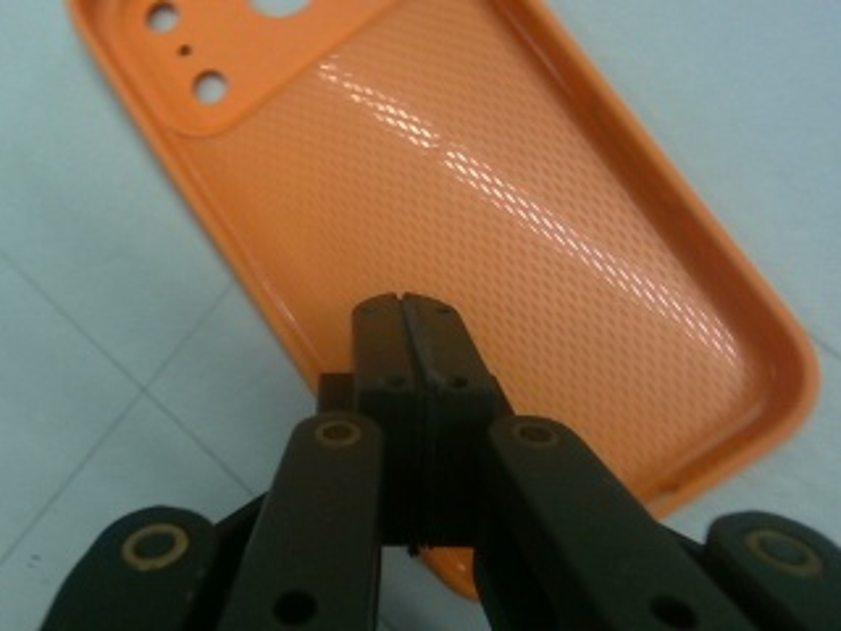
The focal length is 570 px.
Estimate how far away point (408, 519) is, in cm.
7.8
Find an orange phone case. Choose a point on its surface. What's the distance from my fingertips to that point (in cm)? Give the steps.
Where the fingertips would meet: pixel (393, 348), depth ≈ 11.2 cm
Orange phone case: pixel (477, 198), depth ≈ 11.5 cm
Forward = object depth - fingertip depth = 11.5 - 11.2 = 0.3 cm
Right of the fingertips ≈ 1.7 cm
Down from the fingertips ≈ -3.0 cm
Straight-line distance = sqrt(forward^2 + right^2 + down^2) = sqrt(0.3^2 + 1.7^2 + (-3.0)^2) = 3.5 cm
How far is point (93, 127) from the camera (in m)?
0.129
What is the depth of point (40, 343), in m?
0.127
